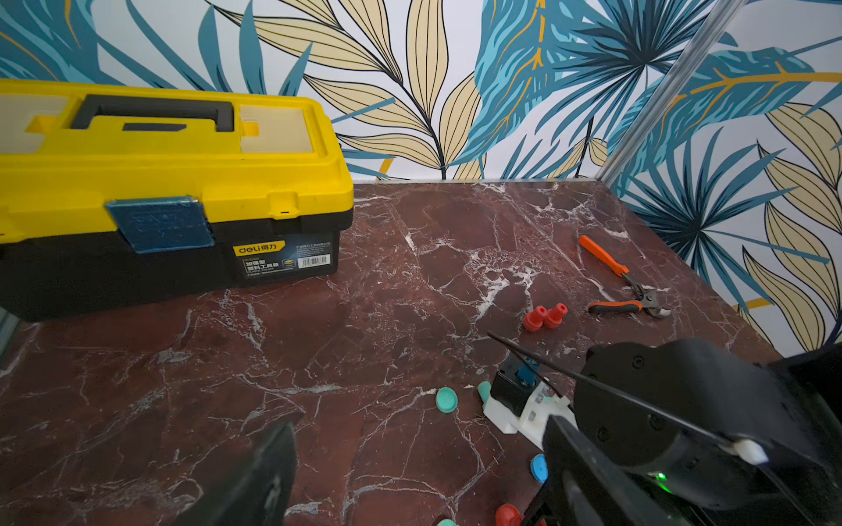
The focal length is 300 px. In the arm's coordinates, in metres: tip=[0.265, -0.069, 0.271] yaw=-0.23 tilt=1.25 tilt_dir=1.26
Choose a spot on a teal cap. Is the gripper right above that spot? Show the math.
Teal cap: pixel (445, 397)
Where the gripper would land: (353, 519)
Offset right in the image ≈ 0.094 m
Offset up in the image ≈ 0.111 m
Image right, in the arm's axes = (cos(yaw), sin(yaw)) = (cos(-0.23), sin(-0.23)) = (0.974, -0.228)
Image up, in the arm's axes = (-sin(yaw), cos(yaw)) = (0.228, 0.974)
Move = offset right × image right + offset up × image up = 0.094 × (0.974, -0.228) + 0.111 × (0.228, 0.974) = (0.117, 0.087) m
New position = tip + move = (0.265, -0.069) + (0.117, 0.087) = (0.382, 0.018) m
Length of the move = √(0.117² + 0.087²) = 0.146 m
Lined up (within 0.02 m)? 0.146 ≥ 0.02, so no
